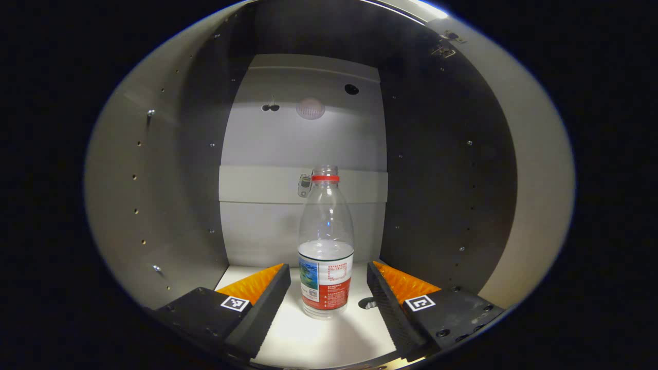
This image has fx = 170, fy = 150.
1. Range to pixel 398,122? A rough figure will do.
30 centimetres
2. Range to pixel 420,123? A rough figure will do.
24 centimetres
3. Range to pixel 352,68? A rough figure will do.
33 centimetres
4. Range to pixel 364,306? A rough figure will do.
19 centimetres
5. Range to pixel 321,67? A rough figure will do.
31 centimetres
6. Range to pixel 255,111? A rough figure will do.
29 centimetres
